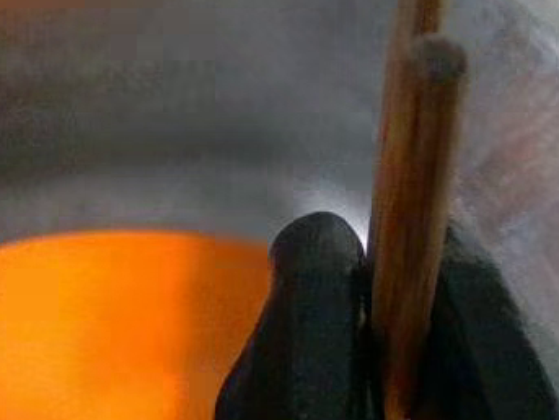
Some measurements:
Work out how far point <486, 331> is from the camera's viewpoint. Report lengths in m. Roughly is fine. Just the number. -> 0.06
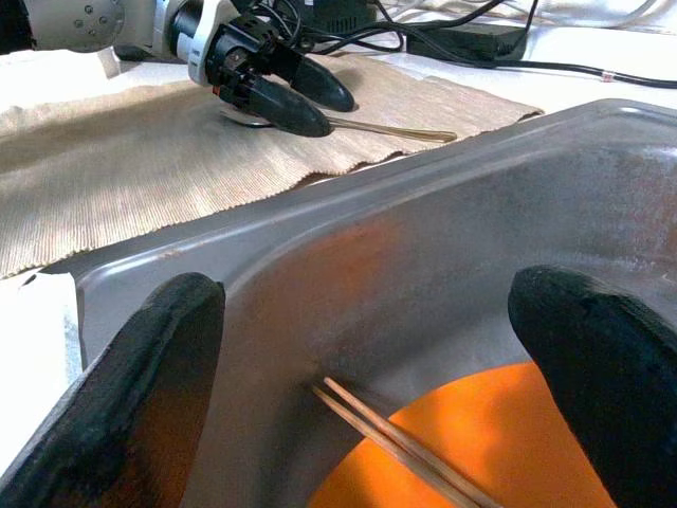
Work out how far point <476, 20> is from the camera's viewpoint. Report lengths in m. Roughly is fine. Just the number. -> 0.48
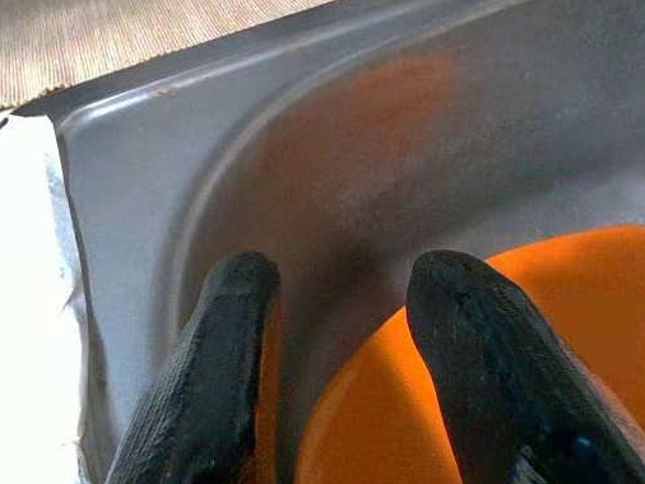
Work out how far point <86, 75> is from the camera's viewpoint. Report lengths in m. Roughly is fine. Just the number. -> 0.20
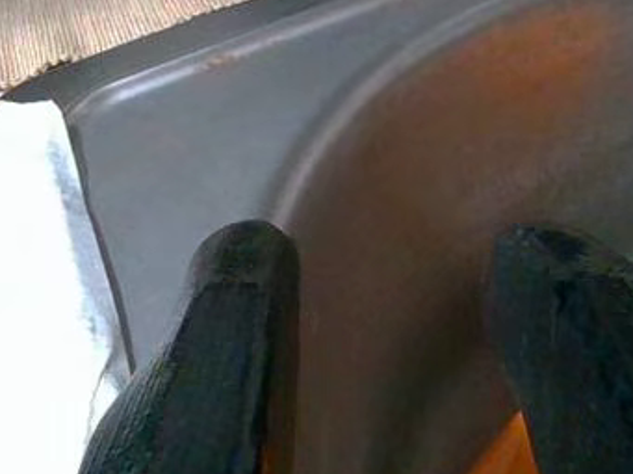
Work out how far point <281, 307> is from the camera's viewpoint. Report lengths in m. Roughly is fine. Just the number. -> 0.08
